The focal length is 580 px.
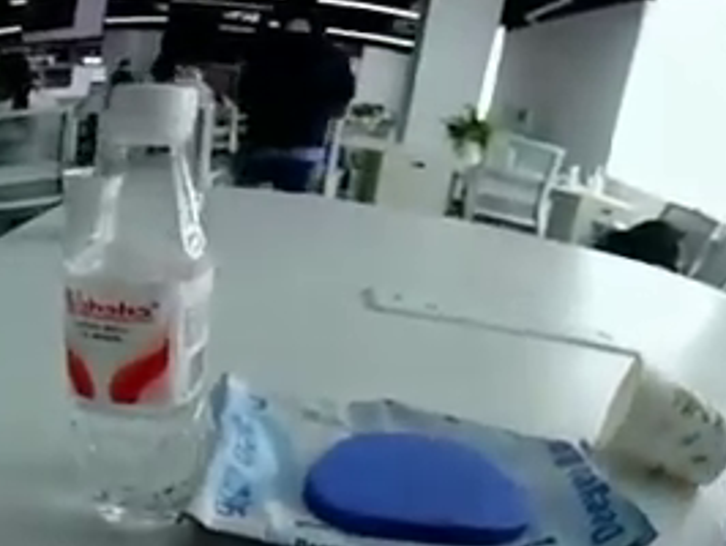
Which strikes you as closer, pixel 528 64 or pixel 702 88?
pixel 702 88

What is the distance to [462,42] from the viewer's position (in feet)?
18.085

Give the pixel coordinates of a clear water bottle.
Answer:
(137, 301)

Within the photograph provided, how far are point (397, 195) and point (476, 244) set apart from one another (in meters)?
2.430

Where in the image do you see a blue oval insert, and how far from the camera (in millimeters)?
(416, 498), 251 millimeters

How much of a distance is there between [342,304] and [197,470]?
1.017 feet

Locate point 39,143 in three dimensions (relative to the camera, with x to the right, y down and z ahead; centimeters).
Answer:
(-155.4, -74.6, 250.8)

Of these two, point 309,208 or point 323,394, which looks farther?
point 309,208

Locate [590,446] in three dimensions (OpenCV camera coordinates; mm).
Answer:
(150, 107, 345)

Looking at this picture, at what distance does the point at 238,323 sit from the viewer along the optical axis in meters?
0.451

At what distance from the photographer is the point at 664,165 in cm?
363.6

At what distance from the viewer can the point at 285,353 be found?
41.1 centimetres

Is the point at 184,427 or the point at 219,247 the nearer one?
the point at 184,427

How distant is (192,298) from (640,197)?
162.84 inches

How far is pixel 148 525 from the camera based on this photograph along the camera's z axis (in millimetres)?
217

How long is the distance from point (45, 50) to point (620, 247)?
3331mm

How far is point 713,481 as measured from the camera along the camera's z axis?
1.006 ft

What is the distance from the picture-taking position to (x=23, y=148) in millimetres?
2462

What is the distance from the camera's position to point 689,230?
253.9 cm

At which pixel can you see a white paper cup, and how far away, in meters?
[667, 421], 0.313 meters
